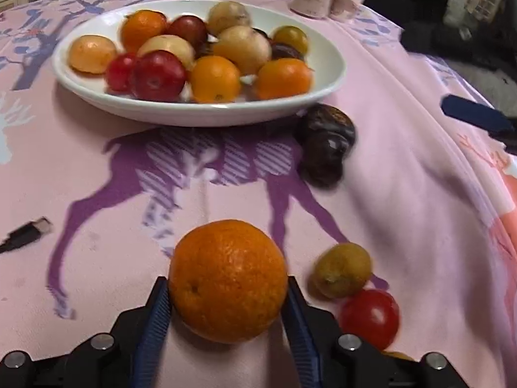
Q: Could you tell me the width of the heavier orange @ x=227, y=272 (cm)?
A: Roughly 4.2 cm
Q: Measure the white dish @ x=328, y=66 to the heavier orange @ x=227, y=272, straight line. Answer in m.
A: Roughly 0.224 m
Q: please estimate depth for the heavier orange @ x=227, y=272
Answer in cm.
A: Roughly 9.4 cm
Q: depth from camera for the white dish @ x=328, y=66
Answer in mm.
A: Roughly 235 mm
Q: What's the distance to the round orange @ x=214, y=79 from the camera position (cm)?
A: Roughly 17.8 cm
